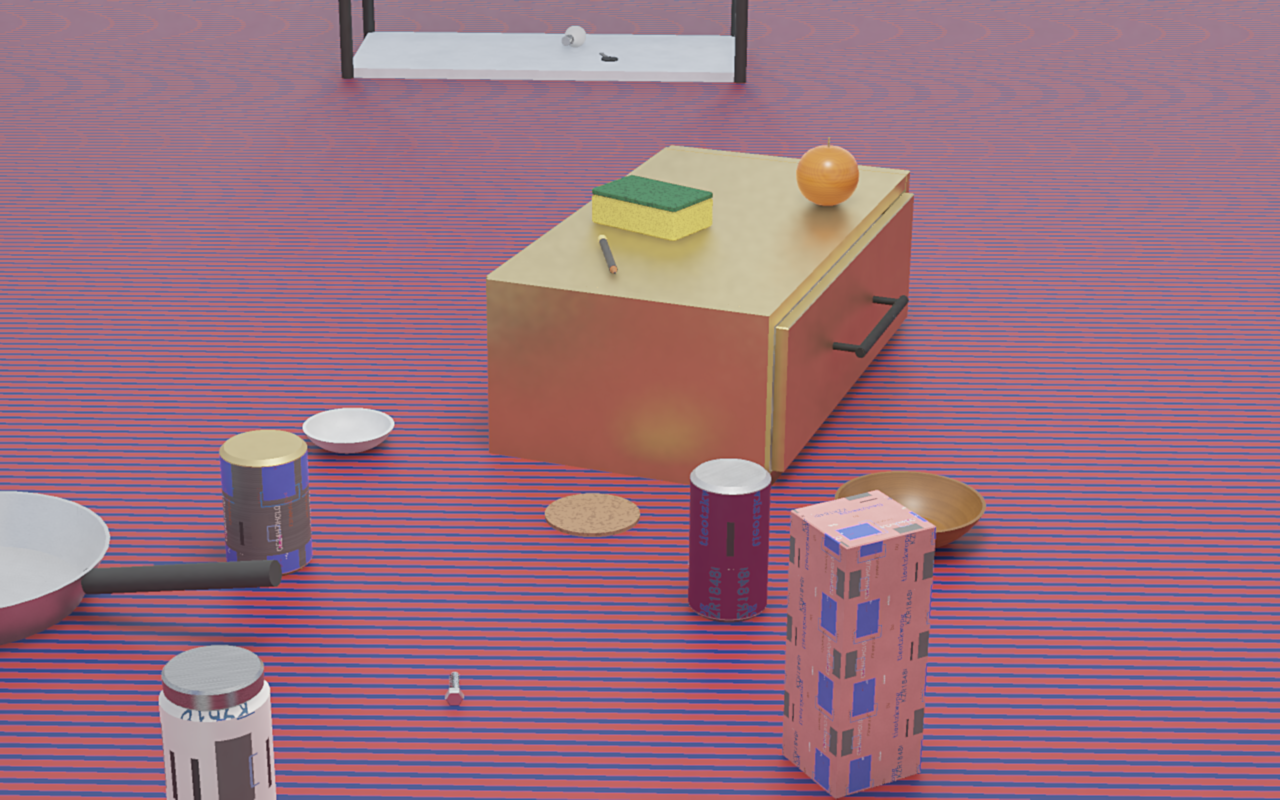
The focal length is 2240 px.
> Which of the can near [266, 499] and the bowl near [348, 429] is at the greater distance from the camera?
a: the can b: the bowl
b
> Check whether the distance from the camera to the jar near [217, 726] is below 0.8 meters.
a: No b: Yes
a
> Compare the depth of the surface at [568, 403] and the surface at [778, 34]. Which is farther?
a: the surface at [568, 403] b: the surface at [778, 34]
b
> Is the distance from the camera to the surface at [215, 68] greater than the distance to the surface at [772, 402]?
a: Yes b: No
a
> What is the depth separation between the surface at [4, 678] and the surface at [991, 73], the farther of the two?
a: 3.0 meters b: 1.9 meters
b
> Distance between the surface at [772, 402] and the bowl near [348, 429] please
a: 1.9 meters b: 0.4 meters c: 0.9 meters d: 0.2 meters
b
> distance from camera to the surface at [762, 641]?
a: 1.8 meters b: 1.0 meters
a
